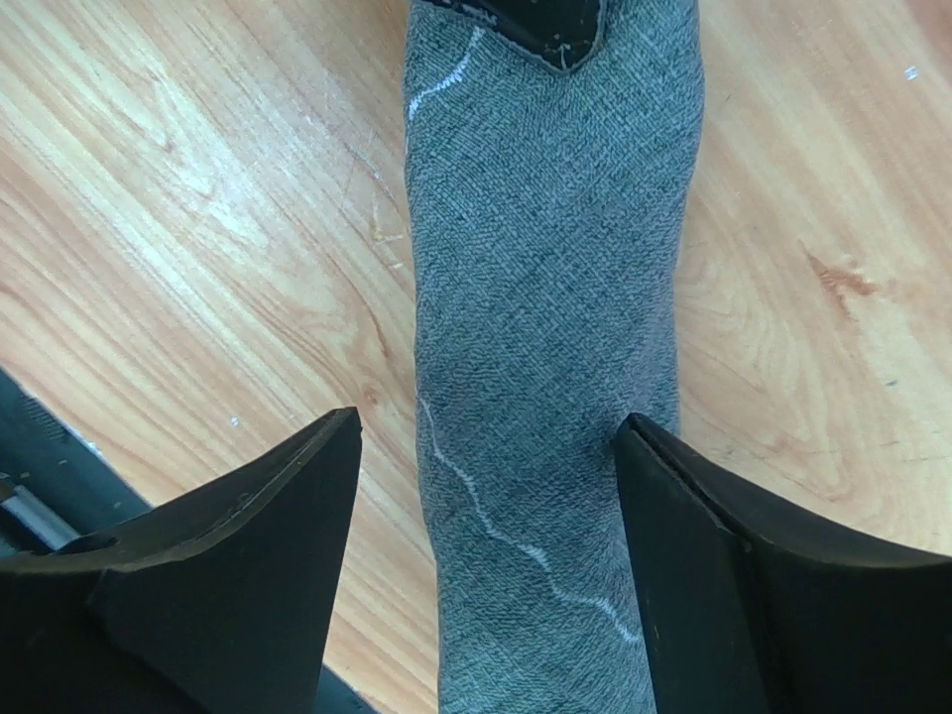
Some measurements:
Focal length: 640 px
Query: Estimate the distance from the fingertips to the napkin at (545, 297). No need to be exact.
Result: about 3 cm
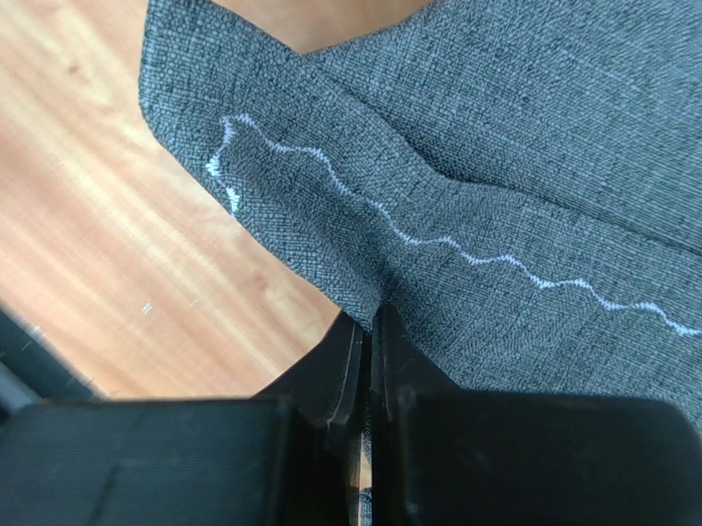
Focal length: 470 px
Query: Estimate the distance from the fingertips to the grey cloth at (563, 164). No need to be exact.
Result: about 7 cm
